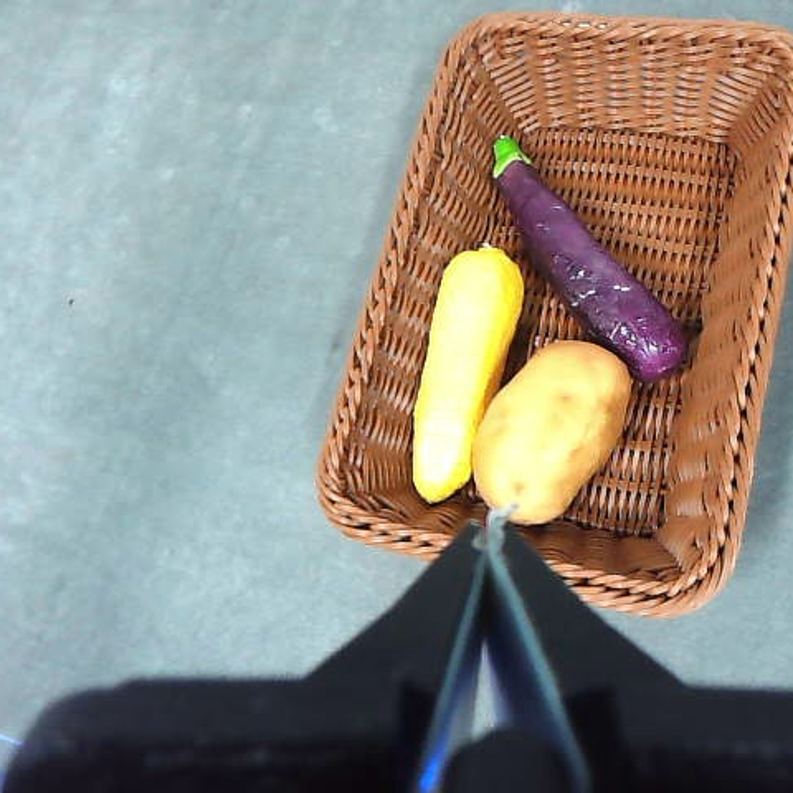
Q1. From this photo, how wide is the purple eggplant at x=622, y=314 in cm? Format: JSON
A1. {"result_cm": 3.1}

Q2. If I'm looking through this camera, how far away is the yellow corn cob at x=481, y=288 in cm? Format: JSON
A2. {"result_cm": 36.9}

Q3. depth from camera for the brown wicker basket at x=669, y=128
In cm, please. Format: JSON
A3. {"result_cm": 42.1}

